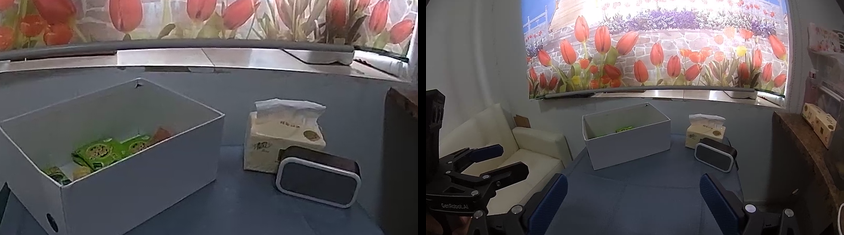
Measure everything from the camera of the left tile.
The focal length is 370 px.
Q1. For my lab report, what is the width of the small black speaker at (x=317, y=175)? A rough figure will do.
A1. Roughly 3 in

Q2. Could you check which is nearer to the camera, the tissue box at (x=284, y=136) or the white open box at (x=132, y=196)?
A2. The white open box

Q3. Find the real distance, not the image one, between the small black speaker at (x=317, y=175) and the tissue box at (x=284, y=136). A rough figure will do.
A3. Roughly 4 in

